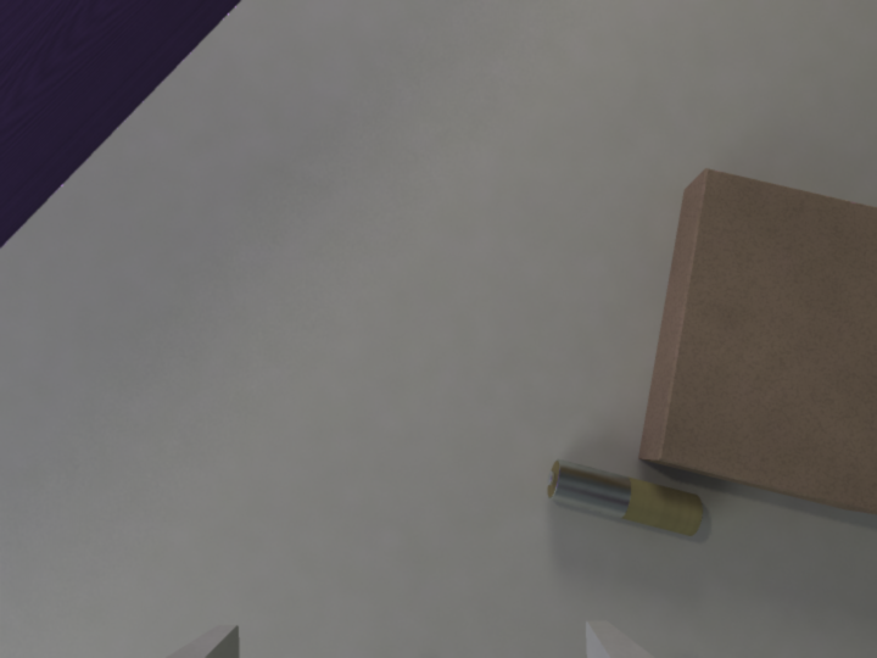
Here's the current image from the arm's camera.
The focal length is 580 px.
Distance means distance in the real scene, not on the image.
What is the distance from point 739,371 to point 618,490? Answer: 0.059 m
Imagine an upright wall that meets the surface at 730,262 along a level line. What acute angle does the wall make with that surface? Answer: 90°
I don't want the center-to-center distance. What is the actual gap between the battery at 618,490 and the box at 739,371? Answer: 0.007 m
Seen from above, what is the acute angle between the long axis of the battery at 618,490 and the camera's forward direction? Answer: 81°
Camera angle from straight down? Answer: 11°
